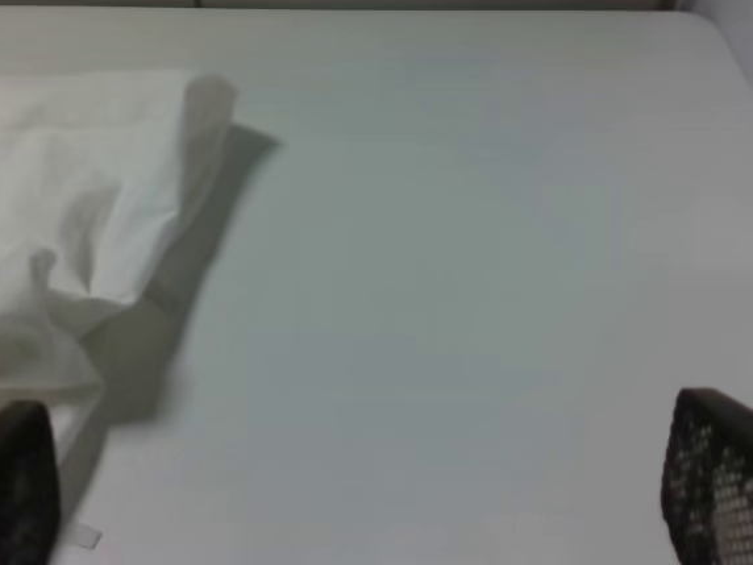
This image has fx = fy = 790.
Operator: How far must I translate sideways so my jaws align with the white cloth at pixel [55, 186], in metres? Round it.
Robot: From here, 0.16 metres to the left.
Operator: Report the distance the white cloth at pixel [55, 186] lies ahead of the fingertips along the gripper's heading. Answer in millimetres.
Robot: 338 millimetres or so.
